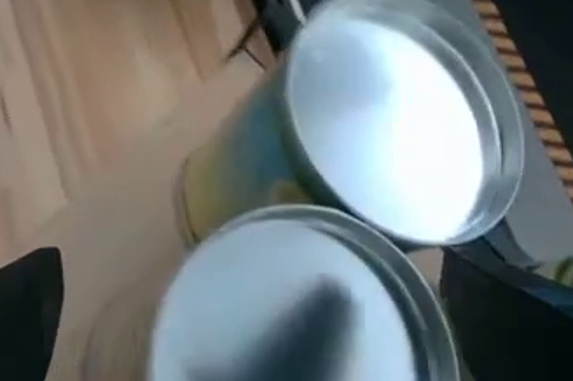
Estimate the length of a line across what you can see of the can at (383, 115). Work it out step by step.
Physical size ≈ 7.6 cm
Edges: (238, 112), (519, 119)
Apparent size = √((519 − 238)² + (119 − 112)²) = 281 px
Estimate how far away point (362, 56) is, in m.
0.143
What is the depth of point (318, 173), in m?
0.126
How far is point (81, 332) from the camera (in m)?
0.191
